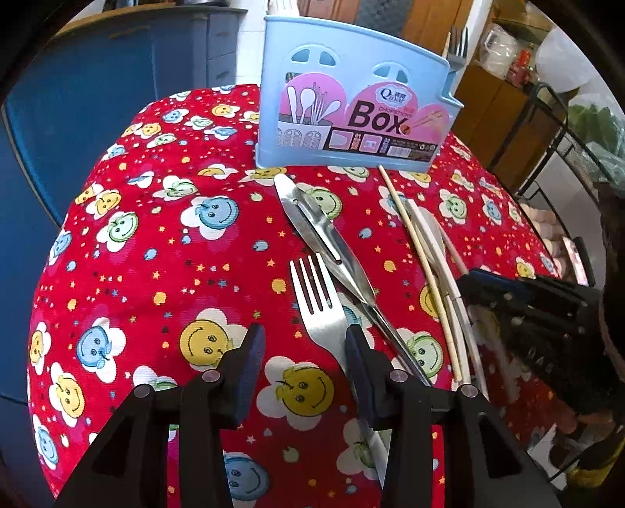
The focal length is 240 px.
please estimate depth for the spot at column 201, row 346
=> Roughly 11.3cm.
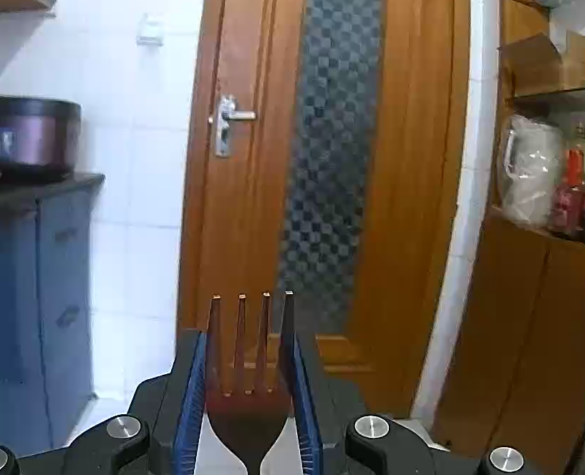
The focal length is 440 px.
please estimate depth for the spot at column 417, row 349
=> Roughly 148.7cm.
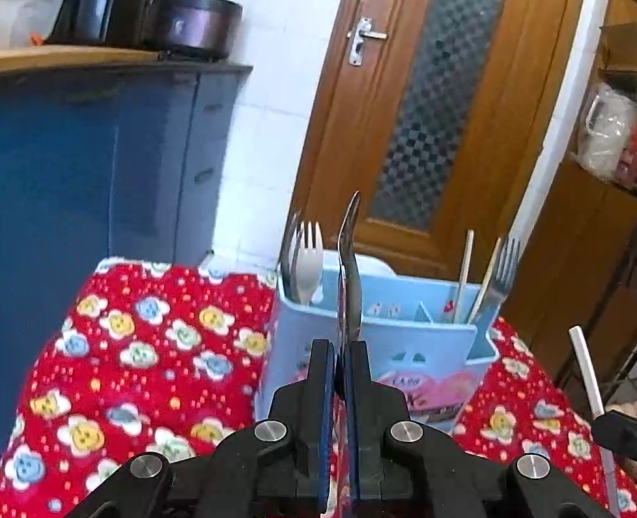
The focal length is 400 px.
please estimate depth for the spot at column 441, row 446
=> Roughly 7.3cm.
